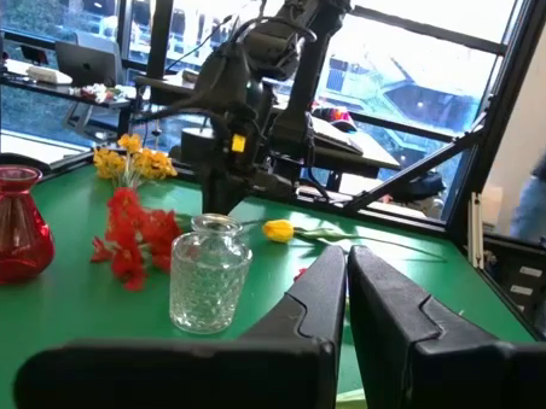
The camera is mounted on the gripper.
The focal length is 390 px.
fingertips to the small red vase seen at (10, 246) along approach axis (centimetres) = 22.1
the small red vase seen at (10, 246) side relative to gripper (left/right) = left
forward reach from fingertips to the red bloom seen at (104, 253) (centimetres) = 30.1
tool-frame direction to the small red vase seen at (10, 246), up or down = down
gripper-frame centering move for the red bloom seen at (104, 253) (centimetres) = 24.9 to the left; 16.0 down
